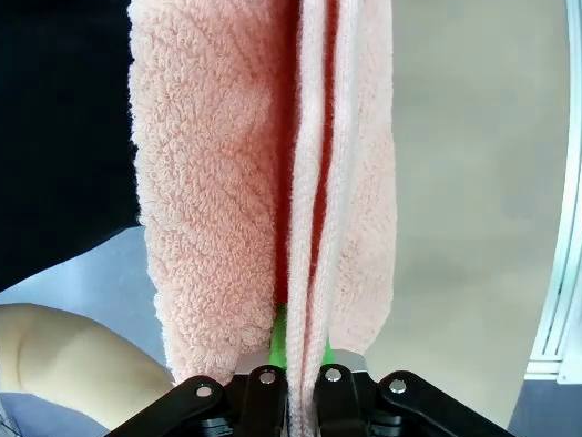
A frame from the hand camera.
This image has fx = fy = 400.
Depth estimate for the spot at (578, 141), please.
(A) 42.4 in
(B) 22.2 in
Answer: (B) 22.2 in
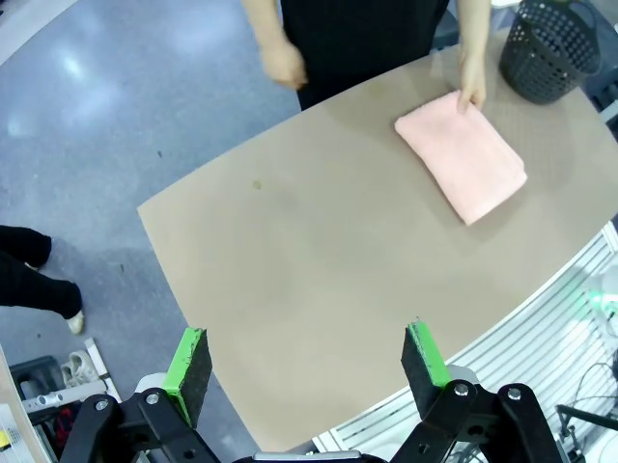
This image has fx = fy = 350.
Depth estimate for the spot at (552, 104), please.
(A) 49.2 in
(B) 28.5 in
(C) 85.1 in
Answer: (B) 28.5 in
